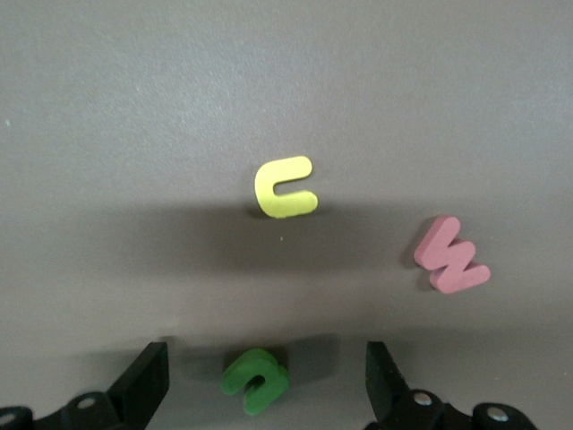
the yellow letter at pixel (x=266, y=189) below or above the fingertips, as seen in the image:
above
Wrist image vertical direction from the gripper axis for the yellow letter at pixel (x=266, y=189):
up
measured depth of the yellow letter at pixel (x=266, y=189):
140 mm
